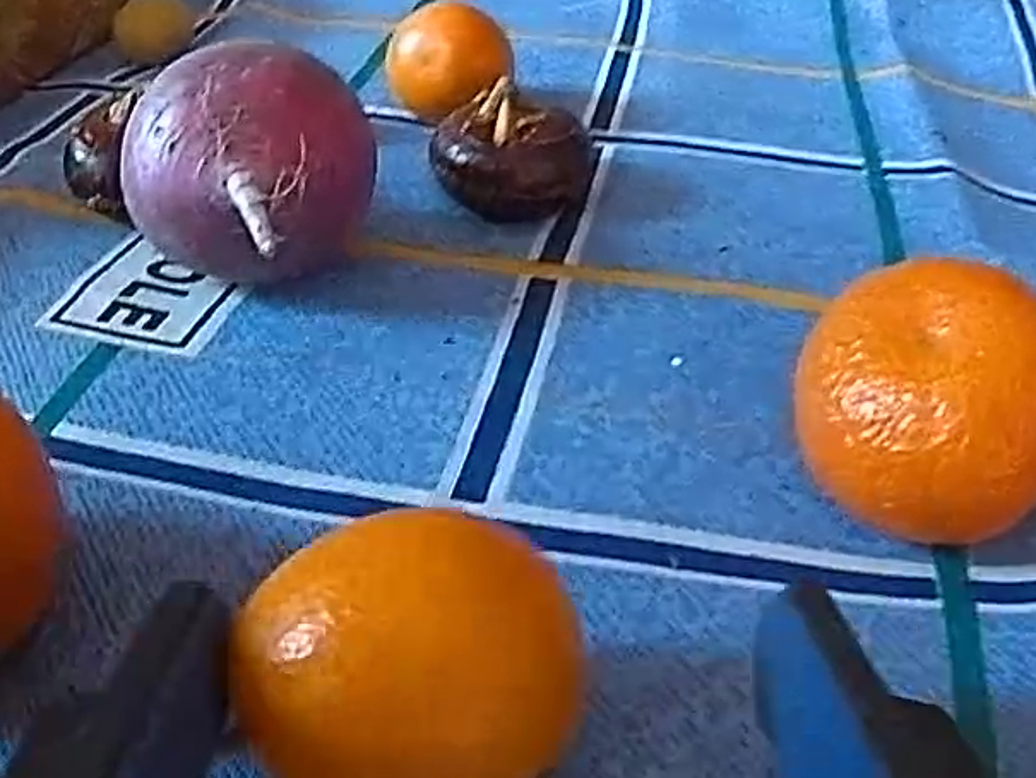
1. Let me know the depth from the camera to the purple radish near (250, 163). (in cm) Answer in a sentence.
The depth of the purple radish near (250, 163) is 19.0 cm.
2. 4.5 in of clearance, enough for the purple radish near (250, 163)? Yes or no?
yes
